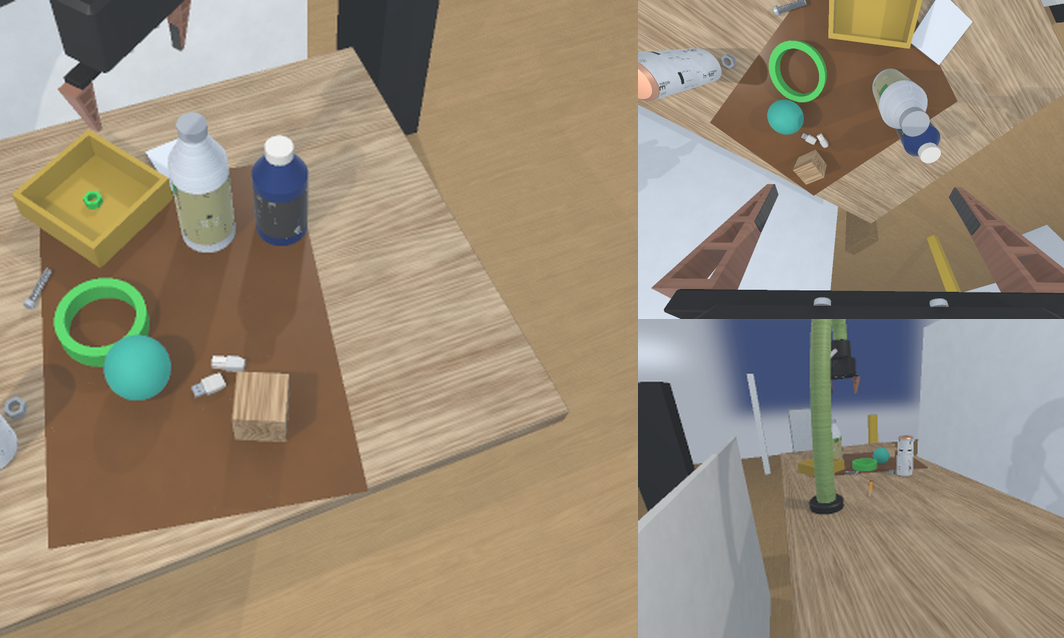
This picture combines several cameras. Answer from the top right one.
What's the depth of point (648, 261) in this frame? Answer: 38.7 centimetres
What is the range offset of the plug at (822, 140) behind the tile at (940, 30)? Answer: 11.4 centimetres
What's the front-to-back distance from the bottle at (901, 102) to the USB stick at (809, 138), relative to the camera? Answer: 18.8 centimetres
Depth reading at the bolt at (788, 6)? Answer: 25.7 centimetres
